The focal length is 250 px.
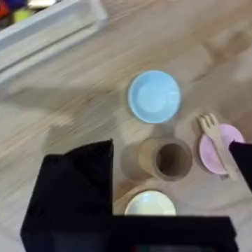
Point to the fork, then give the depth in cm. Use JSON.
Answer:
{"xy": [216, 140], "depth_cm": 40.3}

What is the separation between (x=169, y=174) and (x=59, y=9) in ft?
0.83

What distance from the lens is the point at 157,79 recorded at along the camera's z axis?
383 mm

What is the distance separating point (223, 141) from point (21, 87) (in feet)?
1.03

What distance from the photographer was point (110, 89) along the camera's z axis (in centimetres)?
37.3

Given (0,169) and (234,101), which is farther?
(234,101)

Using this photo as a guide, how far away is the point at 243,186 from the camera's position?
1.391 ft

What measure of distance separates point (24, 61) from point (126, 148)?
185mm

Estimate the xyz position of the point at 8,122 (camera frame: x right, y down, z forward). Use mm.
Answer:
(-160, -5, 339)

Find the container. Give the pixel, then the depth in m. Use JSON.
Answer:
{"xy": [165, 159], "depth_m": 0.373}

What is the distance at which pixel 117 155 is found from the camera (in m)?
0.37

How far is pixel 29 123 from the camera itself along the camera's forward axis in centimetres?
34.5

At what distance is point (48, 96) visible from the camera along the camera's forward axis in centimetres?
35.2

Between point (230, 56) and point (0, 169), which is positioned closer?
point (0, 169)

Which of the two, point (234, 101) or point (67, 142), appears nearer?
point (67, 142)

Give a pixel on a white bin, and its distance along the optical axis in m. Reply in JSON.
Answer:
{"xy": [19, 28], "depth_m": 0.305}

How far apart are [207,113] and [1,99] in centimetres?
30.6

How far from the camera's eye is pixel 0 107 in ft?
1.10

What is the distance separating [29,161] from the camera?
0.34m

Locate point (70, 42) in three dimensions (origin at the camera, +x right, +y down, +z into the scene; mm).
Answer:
(-77, -115, 349)

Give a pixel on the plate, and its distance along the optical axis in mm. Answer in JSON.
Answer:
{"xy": [216, 155], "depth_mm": 407}
